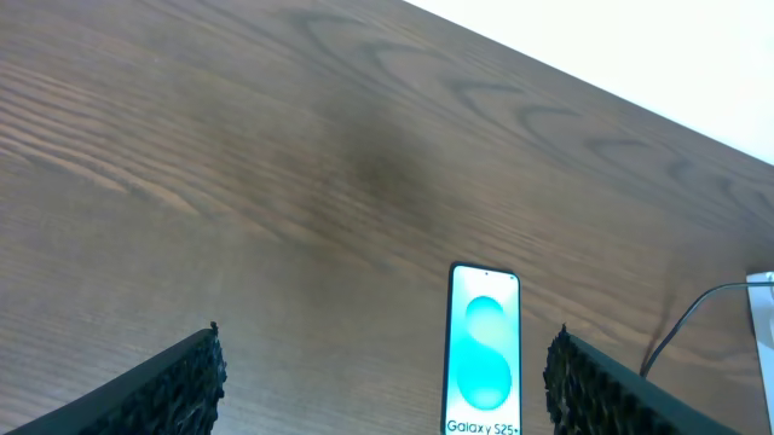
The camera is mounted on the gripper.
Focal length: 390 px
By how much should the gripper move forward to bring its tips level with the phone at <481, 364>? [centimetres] 19.4 centimetres
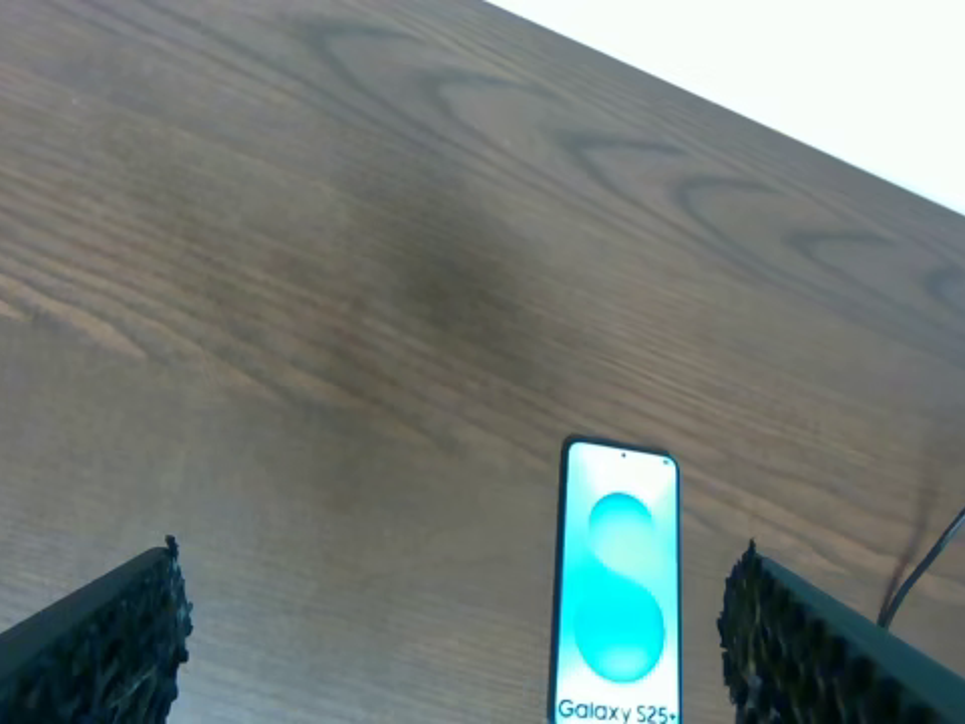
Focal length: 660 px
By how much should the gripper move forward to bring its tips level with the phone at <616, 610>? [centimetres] 19.3 centimetres
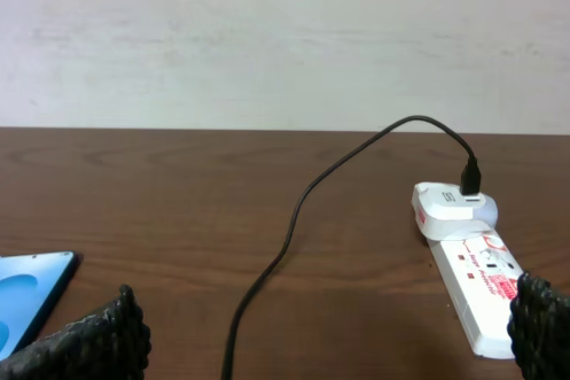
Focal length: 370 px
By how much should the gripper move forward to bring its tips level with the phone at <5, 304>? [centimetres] 15.3 centimetres
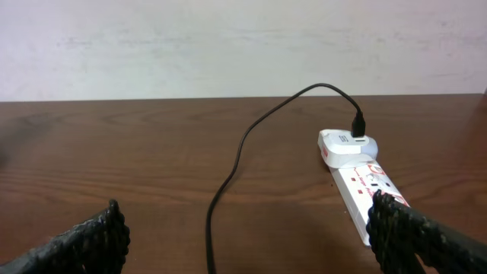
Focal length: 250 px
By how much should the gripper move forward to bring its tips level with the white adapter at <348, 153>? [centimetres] 21.4 centimetres
